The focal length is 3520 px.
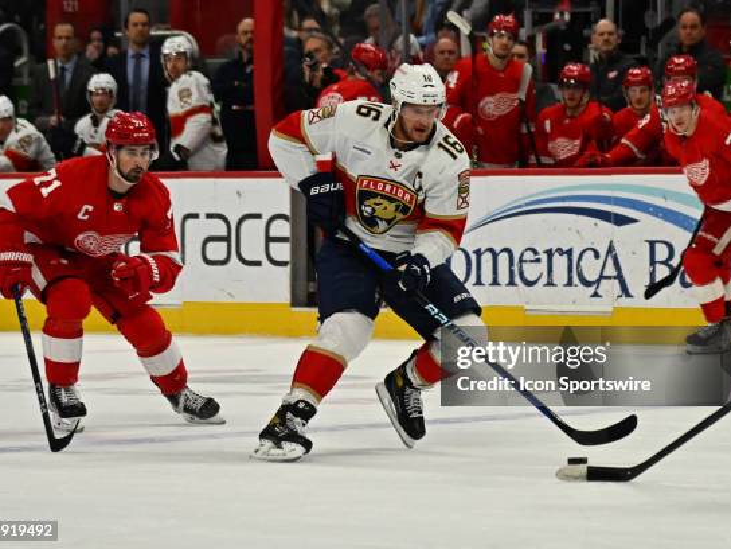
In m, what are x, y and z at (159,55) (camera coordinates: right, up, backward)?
(-1.27, 1.34, -21.61)

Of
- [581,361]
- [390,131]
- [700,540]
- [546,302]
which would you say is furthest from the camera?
[546,302]

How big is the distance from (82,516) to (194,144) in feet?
41.4

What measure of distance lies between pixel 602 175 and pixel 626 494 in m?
9.72

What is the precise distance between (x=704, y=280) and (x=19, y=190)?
244 inches

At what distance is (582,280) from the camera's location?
62.6 feet

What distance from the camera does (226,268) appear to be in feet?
68.4

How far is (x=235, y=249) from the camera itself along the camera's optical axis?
68.3 ft

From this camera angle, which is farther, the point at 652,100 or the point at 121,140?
the point at 652,100

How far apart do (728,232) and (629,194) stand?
1234 millimetres

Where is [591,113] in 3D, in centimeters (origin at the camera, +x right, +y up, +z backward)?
(127, 90, -1969)

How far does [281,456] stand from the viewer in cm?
1073

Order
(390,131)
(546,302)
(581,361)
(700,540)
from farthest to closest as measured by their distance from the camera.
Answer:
(546,302)
(581,361)
(390,131)
(700,540)

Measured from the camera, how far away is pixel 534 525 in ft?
27.7

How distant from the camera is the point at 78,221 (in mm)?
12321

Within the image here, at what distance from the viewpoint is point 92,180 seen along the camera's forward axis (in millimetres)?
12282

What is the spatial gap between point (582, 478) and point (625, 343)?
9.06 m

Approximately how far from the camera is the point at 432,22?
65.5 ft

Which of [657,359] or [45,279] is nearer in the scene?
[45,279]

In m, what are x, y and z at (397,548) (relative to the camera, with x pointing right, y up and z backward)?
(0.07, -0.61, -7.83)

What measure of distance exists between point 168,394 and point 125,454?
172 centimetres

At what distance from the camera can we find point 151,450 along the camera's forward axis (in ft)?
37.3

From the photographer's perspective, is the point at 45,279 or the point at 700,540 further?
the point at 45,279
